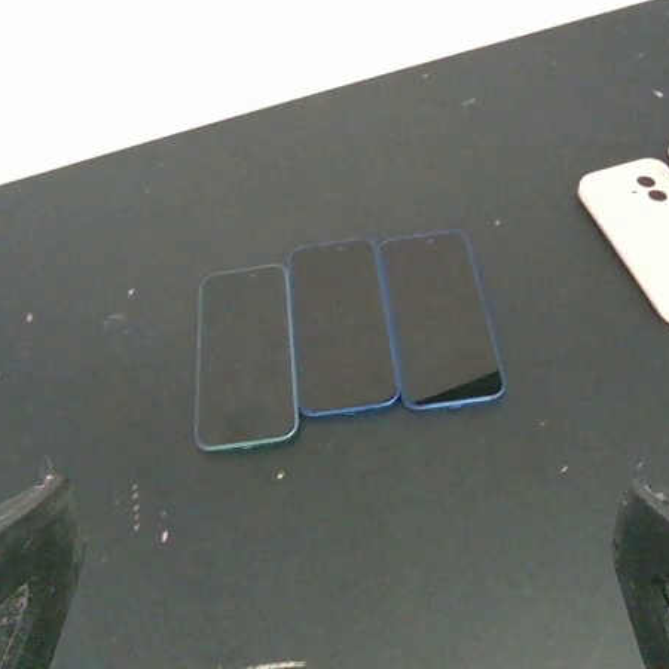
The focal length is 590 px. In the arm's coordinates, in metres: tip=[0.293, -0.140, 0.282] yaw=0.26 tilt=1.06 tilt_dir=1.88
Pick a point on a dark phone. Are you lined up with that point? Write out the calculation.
Dark phone: pixel (339, 320)
Going straight down, the gripper lands at: (389, 661)
Error right in the image ≈ -0.029 m
Error up in the image ≈ 0.220 m
Image right, in the arm's axes = (cos(yaw), sin(yaw)) = (cos(0.26), sin(0.26)) = (0.966, 0.257)
Image up, in the arm's axes = (-sin(yaw), cos(yaw)) = (-0.257, 0.966)
Move = error right · image right + error up · image up = -0.029 · (0.966, 0.257) + 0.220 · (-0.257, 0.966) = (-0.085, 0.205) m
Target = tip + move = (0.293, -0.140) + (-0.085, 0.205) = (0.208, 0.065) m
Distance to move = √((-0.085)² + 0.205²) = 0.222 m
Lined up (within 0.02 m)? 0.222 ≥ 0.02, so no
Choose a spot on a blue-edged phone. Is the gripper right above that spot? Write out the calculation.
Blue-edged phone: pixel (446, 342)
Going straight down, the gripper lands at: (389, 661)
Error right in the image ≈ 0.048 m
Error up in the image ≈ 0.198 m
Image right, in the arm's axes = (cos(yaw), sin(yaw)) = (cos(0.26), sin(0.26)) = (0.966, 0.257)
Image up, in the arm's axes = (-sin(yaw), cos(yaw)) = (-0.257, 0.966)
Move = error right · image right + error up · image up = 0.048 · (0.966, 0.257) + 0.198 · (-0.257, 0.966) = (-0.005, 0.204) m
Target = tip + move = (0.293, -0.140) + (-0.005, 0.204) = (0.288, 0.064) m
Distance to move = √((-0.005)² + 0.204²) = 0.204 m
Lined up (within 0.02 m)? 0.204 ≥ 0.02, so no
